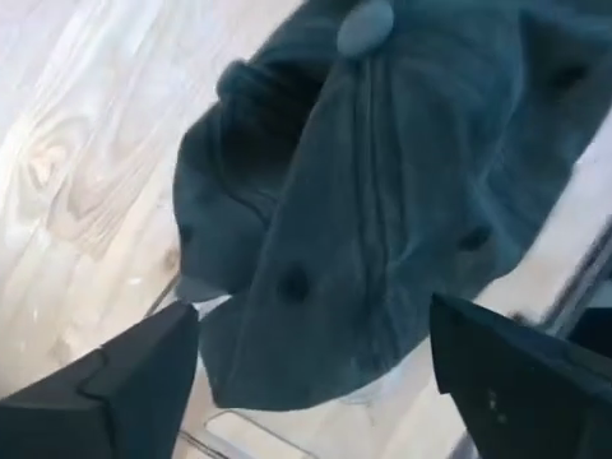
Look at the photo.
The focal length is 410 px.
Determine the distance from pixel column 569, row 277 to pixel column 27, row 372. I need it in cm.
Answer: 38.3 centimetres
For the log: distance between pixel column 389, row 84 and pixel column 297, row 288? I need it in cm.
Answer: 6.0 centimetres
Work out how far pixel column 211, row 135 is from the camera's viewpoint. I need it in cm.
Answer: 14.4 centimetres
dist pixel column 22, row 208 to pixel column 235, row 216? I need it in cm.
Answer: 21.6 centimetres
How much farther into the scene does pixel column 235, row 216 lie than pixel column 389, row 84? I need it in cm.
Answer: 3.0 centimetres
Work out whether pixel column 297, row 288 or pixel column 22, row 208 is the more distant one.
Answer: pixel column 22, row 208
